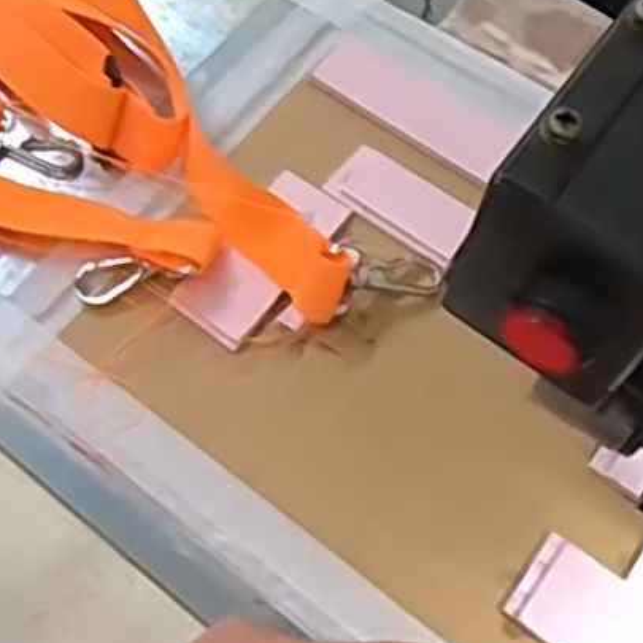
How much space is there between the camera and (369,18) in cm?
42.7

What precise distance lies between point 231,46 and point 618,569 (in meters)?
0.239

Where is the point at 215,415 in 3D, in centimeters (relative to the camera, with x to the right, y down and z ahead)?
(-3.6, 3.1, 35.1)

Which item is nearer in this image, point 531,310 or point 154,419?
point 531,310

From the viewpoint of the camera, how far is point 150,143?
1.224 ft

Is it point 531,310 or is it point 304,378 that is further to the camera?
point 304,378

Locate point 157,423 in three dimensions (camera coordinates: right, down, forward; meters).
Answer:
(-0.055, 0.034, 0.346)

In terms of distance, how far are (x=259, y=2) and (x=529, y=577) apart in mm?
247

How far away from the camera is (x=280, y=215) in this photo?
35.6cm

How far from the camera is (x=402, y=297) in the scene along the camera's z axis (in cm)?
37.2

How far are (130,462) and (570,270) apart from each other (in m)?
0.182

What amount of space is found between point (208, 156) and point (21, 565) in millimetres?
153

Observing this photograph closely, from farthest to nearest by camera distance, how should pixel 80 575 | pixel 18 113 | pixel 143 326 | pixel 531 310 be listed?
pixel 18 113, pixel 143 326, pixel 80 575, pixel 531 310

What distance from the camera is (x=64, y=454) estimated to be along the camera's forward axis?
1.105 feet

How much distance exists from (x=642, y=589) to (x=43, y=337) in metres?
0.207

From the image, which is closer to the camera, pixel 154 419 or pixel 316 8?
pixel 154 419

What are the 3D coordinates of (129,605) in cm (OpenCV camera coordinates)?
(-6.0, 8.7, 32.3)

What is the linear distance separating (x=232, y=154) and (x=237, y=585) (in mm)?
159

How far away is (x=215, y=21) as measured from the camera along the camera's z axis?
1.379 ft

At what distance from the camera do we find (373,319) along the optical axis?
0.368m

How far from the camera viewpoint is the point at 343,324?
36.6 centimetres

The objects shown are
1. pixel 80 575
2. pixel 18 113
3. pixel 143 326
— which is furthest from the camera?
pixel 18 113

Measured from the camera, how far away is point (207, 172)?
0.370 m
